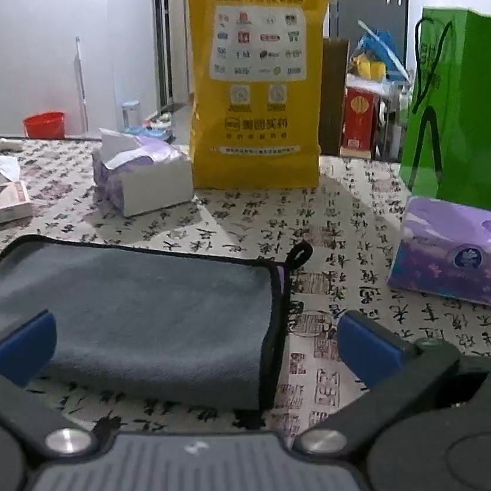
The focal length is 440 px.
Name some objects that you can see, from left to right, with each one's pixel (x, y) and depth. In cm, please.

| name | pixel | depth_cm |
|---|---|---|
| red bucket | [49, 125] | 299.6 |
| opened tissue pack | [138, 175] | 53.0 |
| dark red box | [359, 106] | 187.8 |

